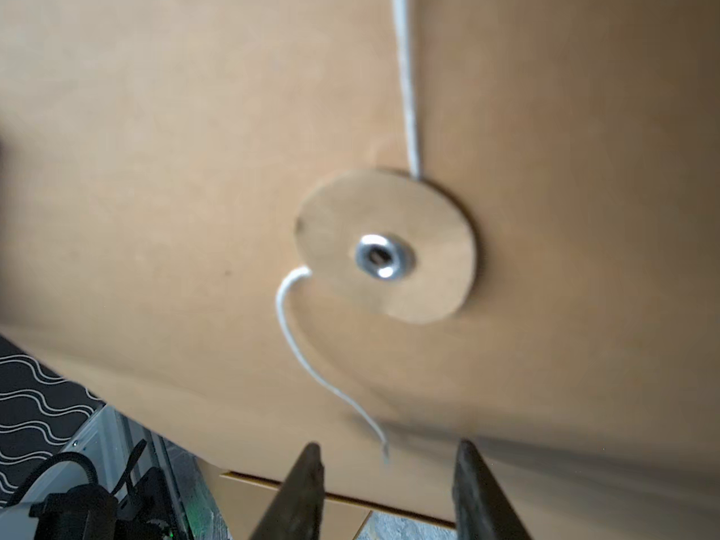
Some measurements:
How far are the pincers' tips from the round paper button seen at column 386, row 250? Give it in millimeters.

about 63 mm

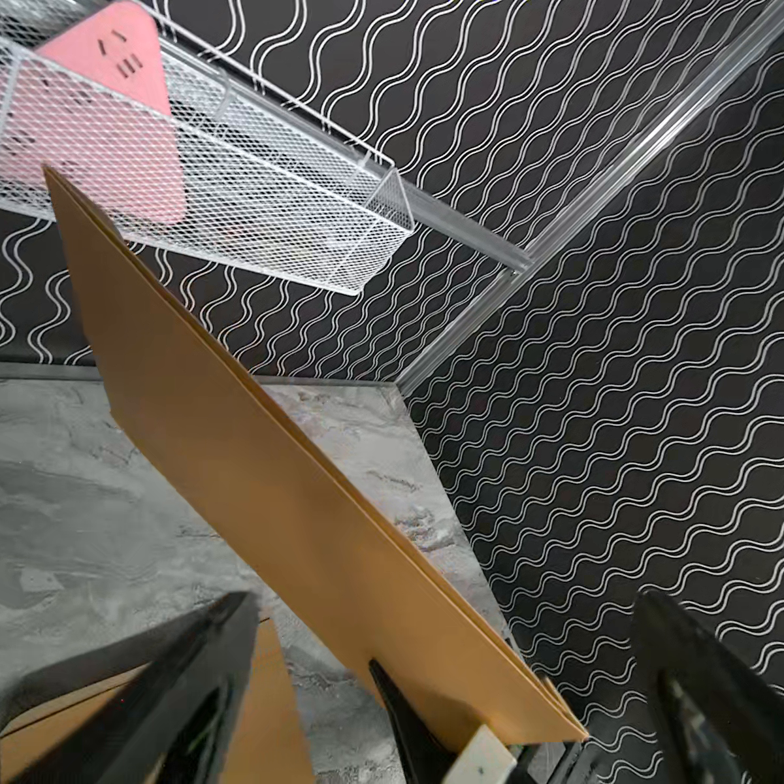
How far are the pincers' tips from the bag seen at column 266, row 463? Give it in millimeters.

about 132 mm

